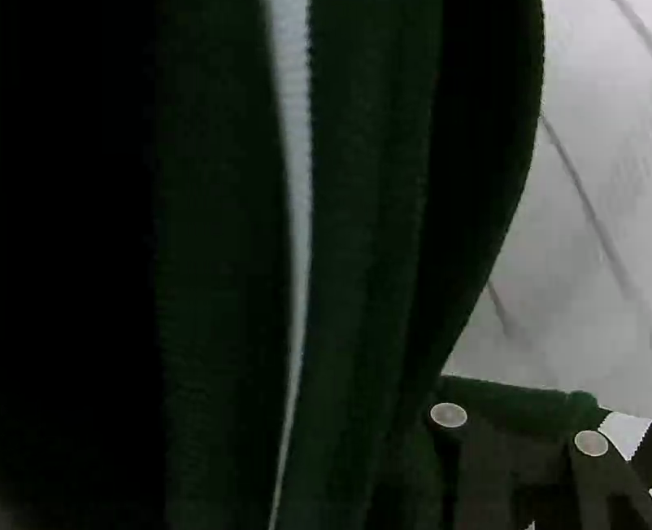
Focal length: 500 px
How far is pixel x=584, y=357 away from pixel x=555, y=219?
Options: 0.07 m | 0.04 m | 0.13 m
0.04 m
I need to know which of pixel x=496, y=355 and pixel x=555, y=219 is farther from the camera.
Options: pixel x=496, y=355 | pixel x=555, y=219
pixel x=496, y=355
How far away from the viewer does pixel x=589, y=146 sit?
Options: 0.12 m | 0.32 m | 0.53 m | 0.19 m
0.12 m
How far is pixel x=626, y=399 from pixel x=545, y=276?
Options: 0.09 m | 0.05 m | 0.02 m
0.05 m
